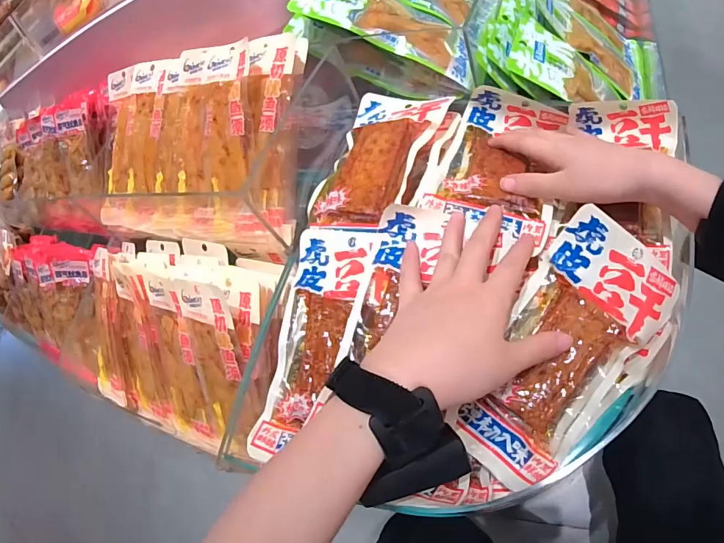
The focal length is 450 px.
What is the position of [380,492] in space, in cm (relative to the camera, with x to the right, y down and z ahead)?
(0.6, 12.5, 23.6)

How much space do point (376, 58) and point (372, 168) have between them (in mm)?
153

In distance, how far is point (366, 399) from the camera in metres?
0.22

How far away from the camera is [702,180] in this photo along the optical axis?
22.3cm

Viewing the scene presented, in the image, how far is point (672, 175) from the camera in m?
0.23

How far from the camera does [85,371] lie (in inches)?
20.49

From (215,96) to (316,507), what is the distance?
318 mm

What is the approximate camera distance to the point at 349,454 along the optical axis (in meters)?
0.21

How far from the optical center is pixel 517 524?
0.67m

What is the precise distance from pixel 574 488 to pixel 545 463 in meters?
0.57

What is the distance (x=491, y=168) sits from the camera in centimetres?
33.9

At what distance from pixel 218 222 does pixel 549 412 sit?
0.31m

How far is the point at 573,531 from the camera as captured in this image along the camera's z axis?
0.64 metres

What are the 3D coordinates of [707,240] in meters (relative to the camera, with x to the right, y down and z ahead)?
(0.218, -0.021, 0.227)

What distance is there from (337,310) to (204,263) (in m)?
0.16

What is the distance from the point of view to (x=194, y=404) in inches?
15.71

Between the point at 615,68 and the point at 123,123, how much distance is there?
56.3 centimetres

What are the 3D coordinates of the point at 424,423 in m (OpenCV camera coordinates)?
(0.029, 0.075, 0.212)
